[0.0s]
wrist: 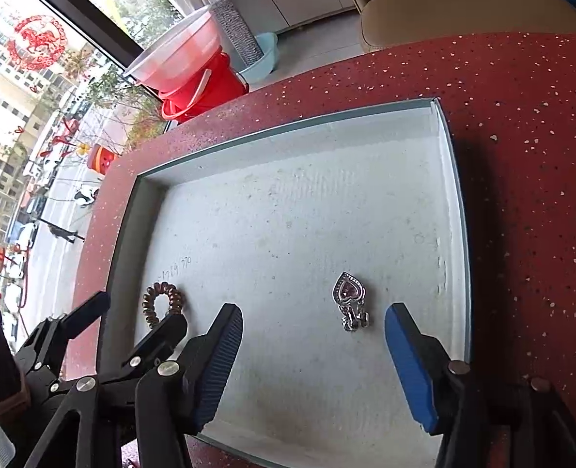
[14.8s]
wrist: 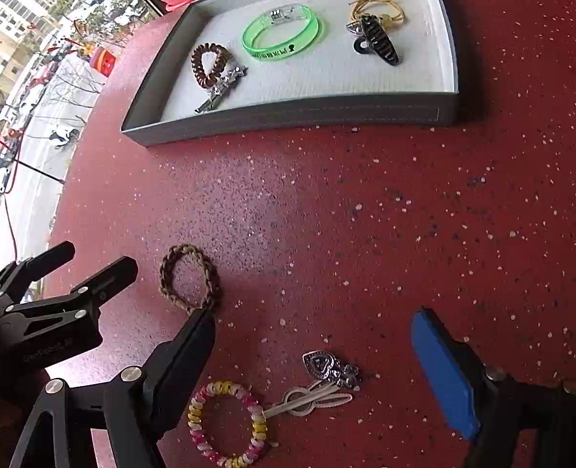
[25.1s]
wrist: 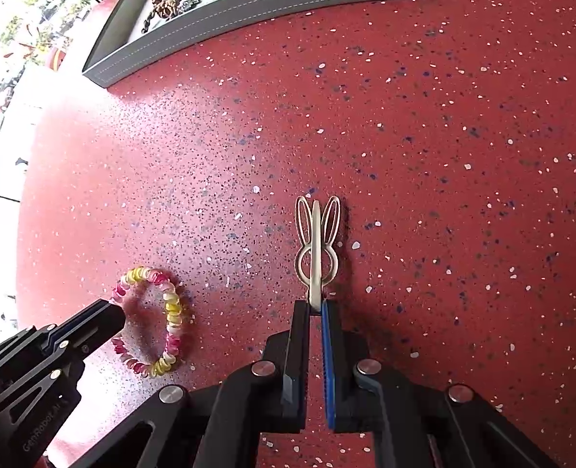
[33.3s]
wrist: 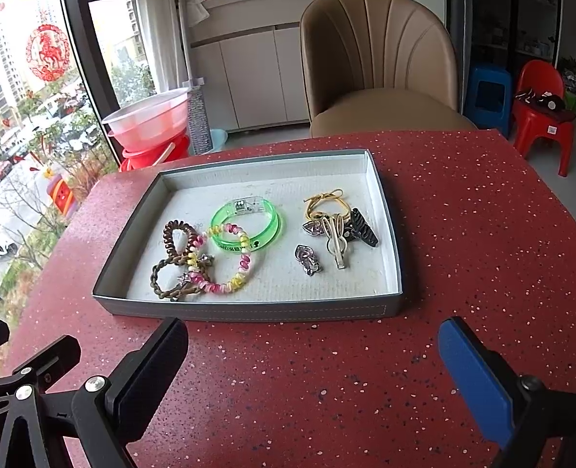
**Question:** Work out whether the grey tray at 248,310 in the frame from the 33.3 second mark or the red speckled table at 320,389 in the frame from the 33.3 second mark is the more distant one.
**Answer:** As for the grey tray at 248,310 in the frame from the 33.3 second mark and the red speckled table at 320,389 in the frame from the 33.3 second mark, the farther away is the grey tray.

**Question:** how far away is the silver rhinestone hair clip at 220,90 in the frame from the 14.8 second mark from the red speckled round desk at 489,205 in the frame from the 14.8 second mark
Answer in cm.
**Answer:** The direct distance between the red speckled round desk at 489,205 in the frame from the 14.8 second mark and the silver rhinestone hair clip at 220,90 in the frame from the 14.8 second mark works out to 23.3 centimetres.

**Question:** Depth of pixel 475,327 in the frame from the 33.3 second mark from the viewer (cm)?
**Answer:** The z-distance from the camera to pixel 475,327 in the frame from the 33.3 second mark is 20.3 centimetres.

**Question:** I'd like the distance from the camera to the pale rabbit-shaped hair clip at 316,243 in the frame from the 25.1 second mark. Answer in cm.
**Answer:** The camera sees the pale rabbit-shaped hair clip at 316,243 in the frame from the 25.1 second mark at a depth of 13.6 centimetres.

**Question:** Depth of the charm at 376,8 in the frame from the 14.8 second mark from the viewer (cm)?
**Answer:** The charm at 376,8 in the frame from the 14.8 second mark lies at roughly 21.3 centimetres from the camera.

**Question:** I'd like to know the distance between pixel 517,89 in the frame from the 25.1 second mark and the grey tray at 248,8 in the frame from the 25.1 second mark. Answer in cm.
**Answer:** As the crow flies, pixel 517,89 in the frame from the 25.1 second mark to the grey tray at 248,8 in the frame from the 25.1 second mark is 18.4 centimetres.

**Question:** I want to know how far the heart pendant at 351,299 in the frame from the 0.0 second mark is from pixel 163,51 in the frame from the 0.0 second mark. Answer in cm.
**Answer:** The Euclidean distance from the heart pendant at 351,299 in the frame from the 0.0 second mark to pixel 163,51 in the frame from the 0.0 second mark measures 91.7 centimetres.

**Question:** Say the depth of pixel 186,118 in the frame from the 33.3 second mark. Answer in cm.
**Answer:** The scene depth at pixel 186,118 in the frame from the 33.3 second mark is 110.2 centimetres.

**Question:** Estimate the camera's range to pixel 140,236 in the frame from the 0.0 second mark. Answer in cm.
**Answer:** From the lens, pixel 140,236 in the frame from the 0.0 second mark is about 28.6 centimetres away.

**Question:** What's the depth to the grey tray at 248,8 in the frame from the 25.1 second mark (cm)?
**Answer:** Looking through the camera, the grey tray at 248,8 in the frame from the 25.1 second mark is about 16.7 centimetres away.

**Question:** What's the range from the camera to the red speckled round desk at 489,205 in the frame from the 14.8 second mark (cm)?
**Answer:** Seen from the camera, the red speckled round desk at 489,205 in the frame from the 14.8 second mark lies at a depth of 14.8 centimetres.

